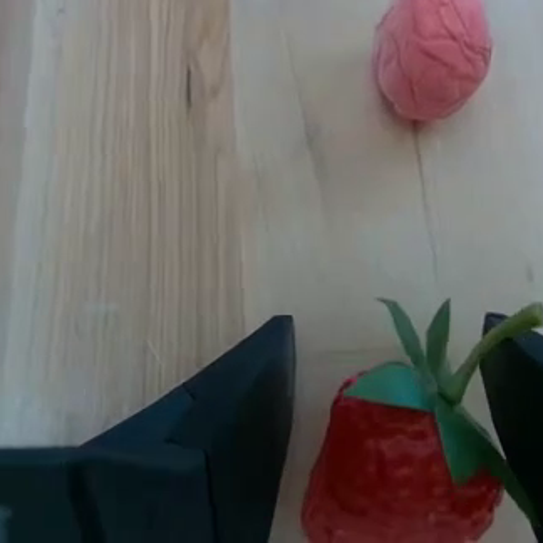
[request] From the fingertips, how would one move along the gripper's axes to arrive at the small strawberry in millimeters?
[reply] Right by 1 mm / down by 6 mm / back by 30 mm
